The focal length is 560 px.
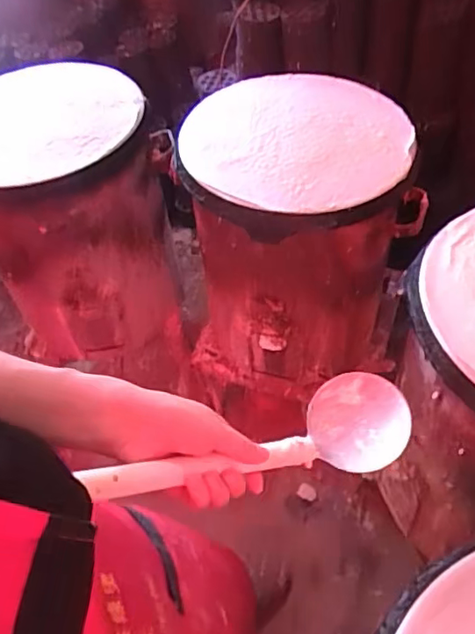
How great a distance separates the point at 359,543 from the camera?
1.288 m

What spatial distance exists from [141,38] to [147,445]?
153.5 centimetres

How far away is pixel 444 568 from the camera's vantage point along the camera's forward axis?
51.8 cm

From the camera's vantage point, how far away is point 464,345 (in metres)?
0.634

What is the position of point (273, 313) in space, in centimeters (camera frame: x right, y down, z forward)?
(6.4, -0.7, 99.6)

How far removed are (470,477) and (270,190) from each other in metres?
0.469

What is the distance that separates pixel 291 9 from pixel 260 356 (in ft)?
2.421

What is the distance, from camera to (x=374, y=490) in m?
1.322

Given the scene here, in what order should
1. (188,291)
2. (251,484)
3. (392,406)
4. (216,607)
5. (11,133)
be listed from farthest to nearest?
(188,291) > (11,133) > (216,607) > (392,406) > (251,484)

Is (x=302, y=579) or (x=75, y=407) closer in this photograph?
(x=75, y=407)

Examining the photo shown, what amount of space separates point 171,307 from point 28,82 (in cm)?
53.8

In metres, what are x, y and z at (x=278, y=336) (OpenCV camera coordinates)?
(0.076, 0.034, 1.025)

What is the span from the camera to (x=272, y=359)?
1.077 meters

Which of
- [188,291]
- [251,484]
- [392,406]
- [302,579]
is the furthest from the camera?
[188,291]

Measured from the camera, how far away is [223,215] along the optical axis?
2.694ft

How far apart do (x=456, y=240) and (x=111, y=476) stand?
21.83 inches

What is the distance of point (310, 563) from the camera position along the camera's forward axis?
1.288 meters

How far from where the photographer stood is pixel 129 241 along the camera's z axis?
994mm

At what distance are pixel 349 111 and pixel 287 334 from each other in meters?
0.404

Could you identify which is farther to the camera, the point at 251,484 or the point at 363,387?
the point at 363,387

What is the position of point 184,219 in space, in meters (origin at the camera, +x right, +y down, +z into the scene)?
(-0.171, -0.321, 1.805)

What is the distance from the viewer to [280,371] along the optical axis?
111.5 centimetres

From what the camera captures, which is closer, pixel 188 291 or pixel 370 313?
pixel 370 313
